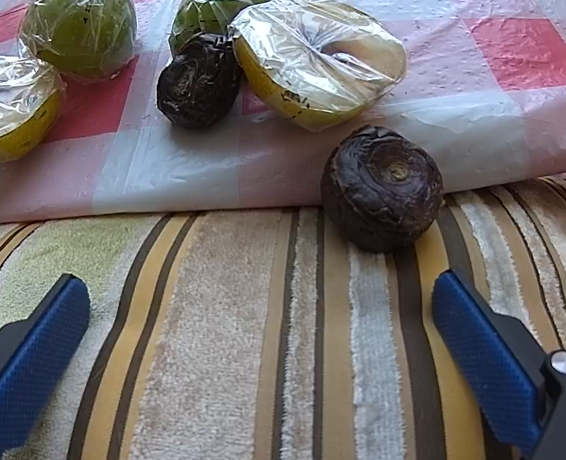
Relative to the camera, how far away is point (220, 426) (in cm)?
8.5

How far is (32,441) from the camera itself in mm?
79

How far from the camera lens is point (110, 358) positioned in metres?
0.096

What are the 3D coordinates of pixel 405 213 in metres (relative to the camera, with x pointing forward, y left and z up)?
(0.119, -0.036, 0.004)

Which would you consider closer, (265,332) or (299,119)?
(265,332)

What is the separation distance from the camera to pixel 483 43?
16.8cm

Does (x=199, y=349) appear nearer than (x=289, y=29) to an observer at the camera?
Yes

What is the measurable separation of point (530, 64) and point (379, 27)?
0.081 metres

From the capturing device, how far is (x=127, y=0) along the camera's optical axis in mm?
170

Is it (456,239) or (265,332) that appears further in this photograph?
(456,239)

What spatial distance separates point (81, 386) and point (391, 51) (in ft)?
0.493

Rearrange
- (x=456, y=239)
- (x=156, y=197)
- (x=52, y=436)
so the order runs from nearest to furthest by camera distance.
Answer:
1. (x=52, y=436)
2. (x=456, y=239)
3. (x=156, y=197)

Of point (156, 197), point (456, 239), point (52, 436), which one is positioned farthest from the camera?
point (156, 197)

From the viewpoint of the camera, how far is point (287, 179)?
0.478 ft

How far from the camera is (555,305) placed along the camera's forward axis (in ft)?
0.349

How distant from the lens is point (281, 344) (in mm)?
99

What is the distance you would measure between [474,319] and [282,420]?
49 millimetres

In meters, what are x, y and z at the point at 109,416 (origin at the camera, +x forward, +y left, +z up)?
(0.085, 0.040, -0.046)

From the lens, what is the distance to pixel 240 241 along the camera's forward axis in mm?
129

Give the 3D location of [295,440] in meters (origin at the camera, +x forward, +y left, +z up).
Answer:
(0.083, -0.003, -0.047)

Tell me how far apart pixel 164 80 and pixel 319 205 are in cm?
8.2

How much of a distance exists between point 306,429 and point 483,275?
69 millimetres

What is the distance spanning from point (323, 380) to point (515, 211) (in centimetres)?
9.9
